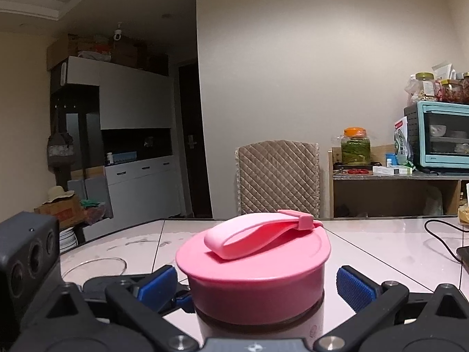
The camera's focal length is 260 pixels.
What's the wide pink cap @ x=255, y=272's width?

3.1 inches

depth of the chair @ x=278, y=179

51.2 inches

